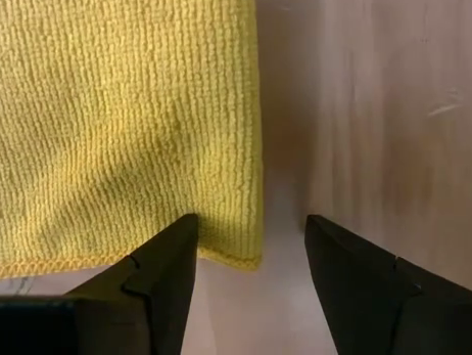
Should you shift left or right to be lined up with the yellow towel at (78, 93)?
Left

The yellow towel: does the gripper go up or down in its camera picture to point straight at it?
Up

